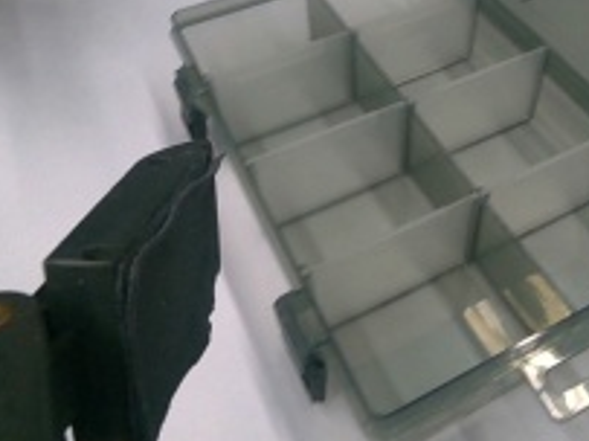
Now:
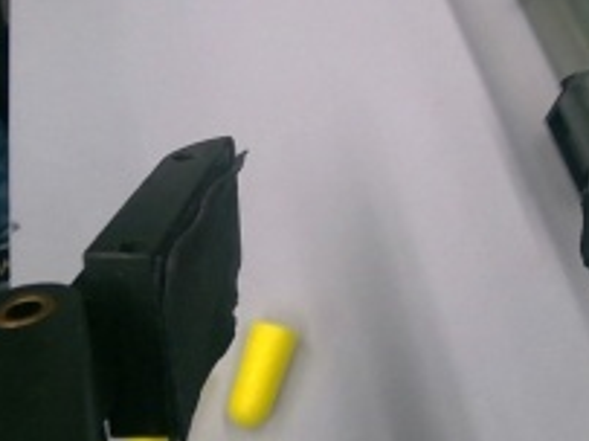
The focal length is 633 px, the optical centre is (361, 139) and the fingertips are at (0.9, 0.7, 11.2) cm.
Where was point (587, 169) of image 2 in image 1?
[307, 376]
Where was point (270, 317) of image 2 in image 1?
out of view
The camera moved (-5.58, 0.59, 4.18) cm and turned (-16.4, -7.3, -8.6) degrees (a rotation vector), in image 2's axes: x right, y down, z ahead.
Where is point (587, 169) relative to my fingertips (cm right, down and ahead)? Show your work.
In image 1: (307, 376)
Lens distortion: small
Corrected for the turn = (307, 376) rotated by (16.4, 7.3, 8.6) degrees = (369, 180)
Shift in x = 369 - 587 = -218 px
Pixels from centre = 369 - 361 = 8 px
Depth = (focal length * move right - pixels from centre * move ahead) / shift = (633 * (-5.58) - 8 * 4.18) / (-218) = (-3532.14 - 33.44) / (-218) = -3565.58 / (-218) = 16.4 cm
Right of the camera = (x - centre x) * depth / focal length = (587 - 361) * 16.4 / 633 = 5.9 cm
Down from the camera = (y - centre y) * depth / focal length = (169 - 139) * 16.4 / 633 = 0.8 cm
Offset = (right, down, depth) - fingertips = (5.9, 0.8, 16.4) - (0.9, 0.7, 11.2) = (5.0, 0.1, 5.2) cm
If I closed now, would that point be between the fingertips? no
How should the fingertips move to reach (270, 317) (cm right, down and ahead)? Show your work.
In image 1: out of view, so can't triangulate
Depth ≈ 16.7 cm
Right of the camera = (x - centre x) * depth / focal length = (270 - 361) * 16.7 / 633 = -2.4 cm
Down from the camera = (y - centre y) * depth / focal length = (317 - 139) * 16.7 / 633 = 4.7 cm
Offset = (right, down, depth) - fingertips = (-2.4, 4.7, 16.7) - (0.9, 0.7, 11.2) = (-3.3, 4.0, 5.5) cm
If I closed now, would that point be between the fingertips? no
